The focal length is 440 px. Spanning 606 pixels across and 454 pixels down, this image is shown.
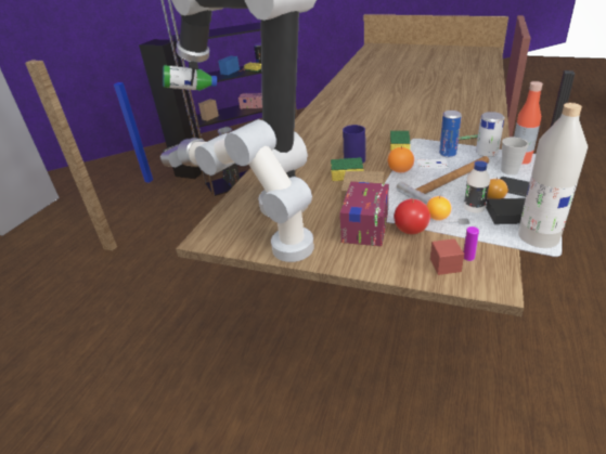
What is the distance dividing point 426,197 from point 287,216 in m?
0.39

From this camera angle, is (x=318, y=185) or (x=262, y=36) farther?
(x=318, y=185)

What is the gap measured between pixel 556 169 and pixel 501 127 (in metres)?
0.44

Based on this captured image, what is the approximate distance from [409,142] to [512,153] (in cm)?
31.0

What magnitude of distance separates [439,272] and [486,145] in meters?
0.56

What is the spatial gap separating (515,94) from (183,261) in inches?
82.39

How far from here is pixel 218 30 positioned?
94.05 inches

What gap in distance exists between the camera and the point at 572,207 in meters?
2.36

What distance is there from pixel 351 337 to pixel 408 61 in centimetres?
136.5

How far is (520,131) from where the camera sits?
3.852ft

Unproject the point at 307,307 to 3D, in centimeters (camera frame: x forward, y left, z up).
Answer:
(195.9, -2.3, -34.9)

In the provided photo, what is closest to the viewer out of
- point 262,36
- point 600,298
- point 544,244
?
point 262,36

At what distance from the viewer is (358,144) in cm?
126.0

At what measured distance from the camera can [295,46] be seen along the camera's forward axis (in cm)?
85.6

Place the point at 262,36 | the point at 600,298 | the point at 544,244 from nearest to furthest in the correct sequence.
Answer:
1. the point at 262,36
2. the point at 544,244
3. the point at 600,298

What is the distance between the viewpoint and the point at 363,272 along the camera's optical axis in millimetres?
923

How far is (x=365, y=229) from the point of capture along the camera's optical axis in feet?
3.16

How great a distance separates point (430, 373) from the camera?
1.63 meters

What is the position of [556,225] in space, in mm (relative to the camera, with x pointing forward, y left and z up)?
(890, -537, 1)

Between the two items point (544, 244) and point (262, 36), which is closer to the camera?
point (262, 36)

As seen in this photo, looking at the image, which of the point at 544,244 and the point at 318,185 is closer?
the point at 544,244

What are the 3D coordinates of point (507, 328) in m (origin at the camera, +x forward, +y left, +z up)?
(1.753, -0.835, -0.415)

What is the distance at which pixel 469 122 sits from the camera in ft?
4.86
